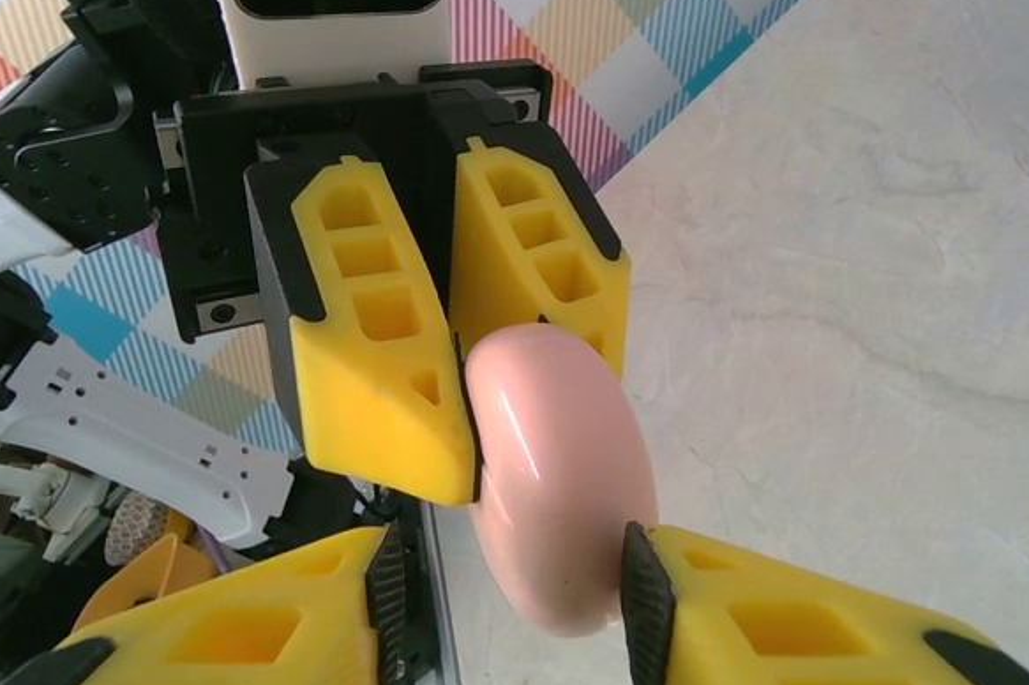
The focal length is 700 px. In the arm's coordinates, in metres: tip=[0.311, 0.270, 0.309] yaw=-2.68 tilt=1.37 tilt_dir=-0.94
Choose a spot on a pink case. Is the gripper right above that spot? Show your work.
Pink case: at (562, 465)
Spot straight below the gripper: (541, 580)
Gap right in the picture: about 0.012 m
Gap up in the picture: about 0.009 m
Picture right, in the arm's axes = (cos(yaw), sin(yaw)) = (cos(-2.68), sin(-2.68)) = (-0.895, -0.445)
Picture up, in the arm's axes = (-sin(yaw), cos(yaw)) = (0.445, -0.895)
Move = gap right * picture right + gap up * picture up = 0.012 * (-0.895, -0.445) + 0.009 * (0.445, -0.895) = (-0.007, -0.013) m
Goal = tip + move = (0.311, 0.270) + (-0.007, -0.013) = (0.304, 0.257) m
Length of the move = sqrt((-0.007)^2 + (-0.013)^2) = 0.015 m
Lined up (within 0.02 m)? 0.015 < 0.02, so yes
